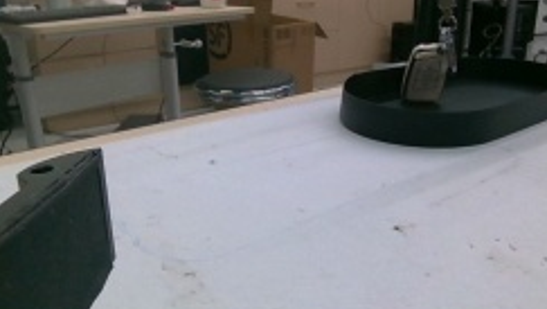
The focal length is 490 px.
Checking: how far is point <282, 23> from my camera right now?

Roughly 87.7 inches.

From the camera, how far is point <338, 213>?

Roughly 11.4 inches.

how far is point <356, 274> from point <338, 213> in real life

Roughly 2.5 inches.

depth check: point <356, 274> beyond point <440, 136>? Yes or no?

No.

